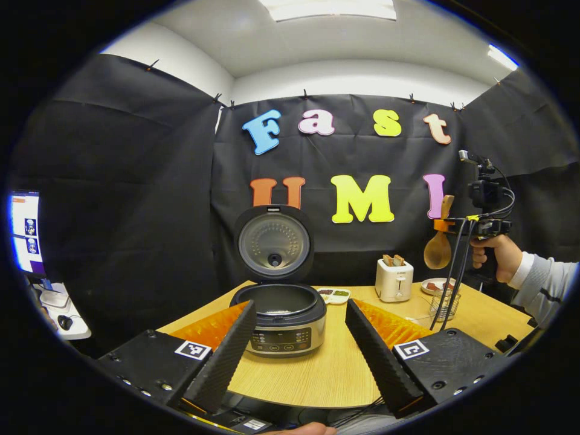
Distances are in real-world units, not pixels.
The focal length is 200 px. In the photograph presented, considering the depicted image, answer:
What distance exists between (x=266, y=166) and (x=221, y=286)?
85.4cm

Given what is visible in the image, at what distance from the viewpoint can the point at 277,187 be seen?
1.058 meters

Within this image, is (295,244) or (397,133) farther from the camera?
(397,133)

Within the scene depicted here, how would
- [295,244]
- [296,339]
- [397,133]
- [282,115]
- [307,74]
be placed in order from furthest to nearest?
1. [307,74]
2. [282,115]
3. [397,133]
4. [295,244]
5. [296,339]

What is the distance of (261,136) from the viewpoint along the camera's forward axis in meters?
1.106

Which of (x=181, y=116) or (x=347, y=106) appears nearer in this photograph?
(x=181, y=116)

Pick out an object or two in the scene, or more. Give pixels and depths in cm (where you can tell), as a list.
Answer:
- glass holder (442,306)
- rice cooker (286,318): 33.1 cm
- desk (338,368)

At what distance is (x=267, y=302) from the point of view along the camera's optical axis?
45.2 centimetres

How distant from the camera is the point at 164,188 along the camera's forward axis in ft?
2.697

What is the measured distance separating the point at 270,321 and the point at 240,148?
1115 millimetres

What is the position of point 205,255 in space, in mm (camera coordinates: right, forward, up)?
(-488, 1007, -240)

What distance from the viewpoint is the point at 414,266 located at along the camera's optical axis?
890mm

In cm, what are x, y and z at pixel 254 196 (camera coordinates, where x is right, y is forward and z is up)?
(-20.4, 107.0, 13.7)

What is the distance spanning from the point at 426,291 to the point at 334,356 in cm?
55.7

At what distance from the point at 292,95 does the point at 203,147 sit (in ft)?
2.447

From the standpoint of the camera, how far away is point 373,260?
3.078ft

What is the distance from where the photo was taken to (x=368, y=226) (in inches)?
37.95

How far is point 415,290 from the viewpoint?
673 mm
